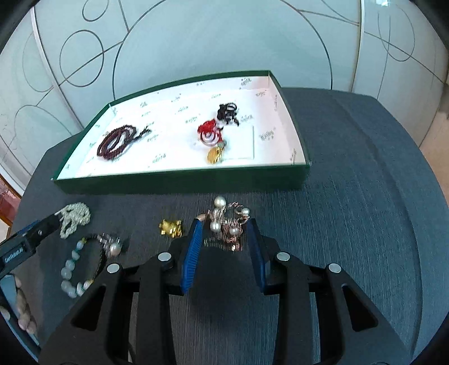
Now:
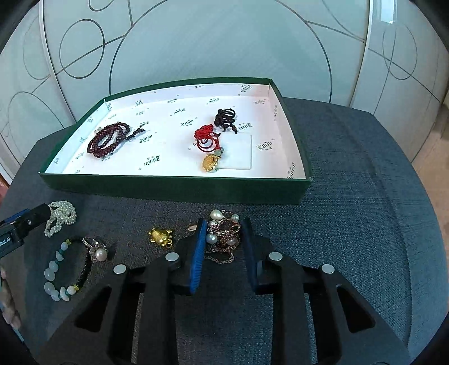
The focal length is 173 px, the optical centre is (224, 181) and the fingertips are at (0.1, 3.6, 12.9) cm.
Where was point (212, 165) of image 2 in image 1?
[216, 158]
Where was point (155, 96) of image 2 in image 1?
[159, 96]
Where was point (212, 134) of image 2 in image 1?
[215, 128]
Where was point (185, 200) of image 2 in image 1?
[192, 191]
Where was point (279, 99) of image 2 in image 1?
[278, 89]
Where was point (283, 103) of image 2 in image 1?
[281, 93]
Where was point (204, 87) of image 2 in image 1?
[206, 84]
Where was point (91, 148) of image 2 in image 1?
[100, 151]
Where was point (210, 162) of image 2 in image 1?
[214, 155]
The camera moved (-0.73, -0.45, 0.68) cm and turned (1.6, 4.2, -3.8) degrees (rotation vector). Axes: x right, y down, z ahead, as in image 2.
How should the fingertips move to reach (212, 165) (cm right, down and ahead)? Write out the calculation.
In image 1: (216, 158)
Lens distortion: small
Without the rotation = (216, 158) rotated by (-1.6, -4.2, 3.8) degrees = (205, 162)
Disparity in x = 205 − 212 = -7 px, too small to triangulate
Depth ≈ 15.9 cm
Right of the camera = (x − centre x) × depth / focal length = (212 − 224) × 15.9 / 173 = -1.1 cm
Down from the camera = (y − centre y) × depth / focal length = (165 − 181) × 15.9 / 173 = -1.5 cm
From the fingertips = (right, down, depth) − fingertips = (-1.1, -1.5, 15.9) − (0.1, 3.6, 12.9) = (-1.2, -5.1, 3.0) cm
Would the fingertips close on that exact spot? no
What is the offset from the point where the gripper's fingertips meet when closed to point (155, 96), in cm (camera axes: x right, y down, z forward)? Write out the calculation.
In image 1: (159, 96)
Lens distortion: too large to triangulate
Depth ≈ 26.9 cm
Right of the camera ≈ -12.6 cm
Down from the camera ≈ -15.5 cm
From the fingertips = (right, down, depth) − fingertips = (-12.6, -15.5, 26.9) − (0.1, 3.6, 12.9) = (-12.7, -19.1, 14.0) cm
Would the fingertips close on that exact spot? no
